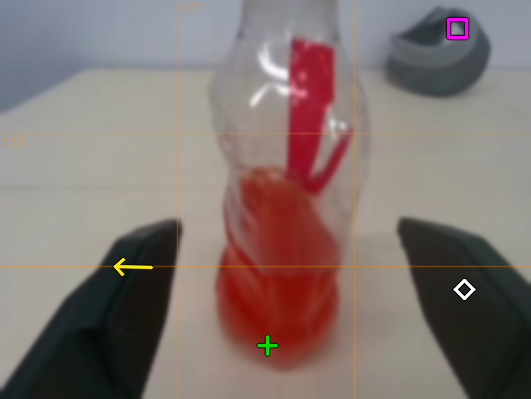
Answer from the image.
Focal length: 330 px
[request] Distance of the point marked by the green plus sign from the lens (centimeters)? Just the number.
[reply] 14.0
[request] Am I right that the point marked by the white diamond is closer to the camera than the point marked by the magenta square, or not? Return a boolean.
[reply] True
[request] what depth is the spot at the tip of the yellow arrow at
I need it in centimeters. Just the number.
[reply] 6.8
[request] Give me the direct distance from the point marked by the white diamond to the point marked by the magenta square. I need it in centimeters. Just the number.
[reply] 53.9
